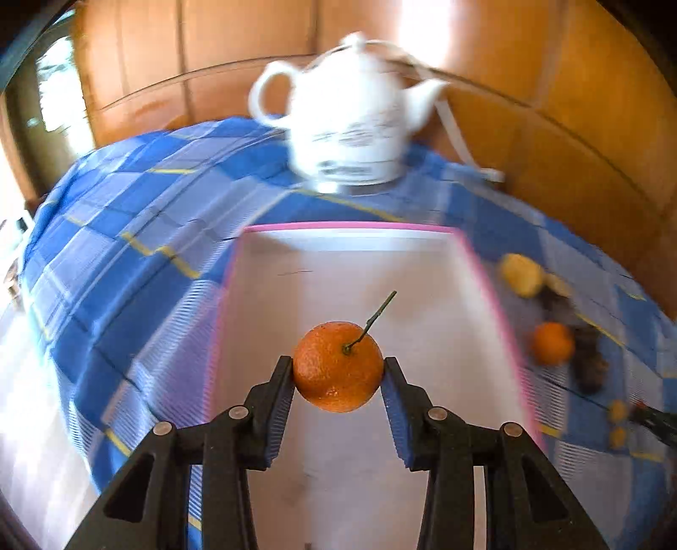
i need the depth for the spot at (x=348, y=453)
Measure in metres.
Approximately 0.130 m.
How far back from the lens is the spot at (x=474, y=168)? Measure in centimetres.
Roughly 35.8 cm from the viewpoint.
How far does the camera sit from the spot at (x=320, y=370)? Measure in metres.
Maybe 0.096 m.
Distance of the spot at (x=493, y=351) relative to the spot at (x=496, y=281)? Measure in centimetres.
My estimate is 8.9 cm.
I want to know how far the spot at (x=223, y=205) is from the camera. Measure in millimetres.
Depth: 259 mm.
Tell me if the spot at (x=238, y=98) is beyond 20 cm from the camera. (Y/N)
Y.
